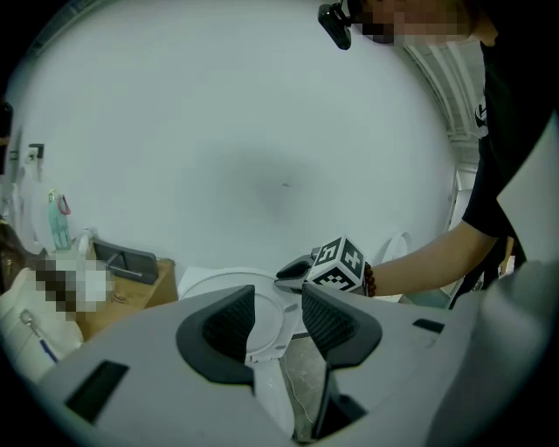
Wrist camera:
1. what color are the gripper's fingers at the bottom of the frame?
The gripper fingers are black.
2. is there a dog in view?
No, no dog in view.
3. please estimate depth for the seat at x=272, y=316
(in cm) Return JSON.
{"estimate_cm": 35.4}
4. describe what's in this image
A wrist-camera view of a white toilet against a pale wall, with black gripper fingers in front, a person in a dark top reaching in from the right beside a black-and-white marker cube, and bottles and a wooden box-like stand on the left.
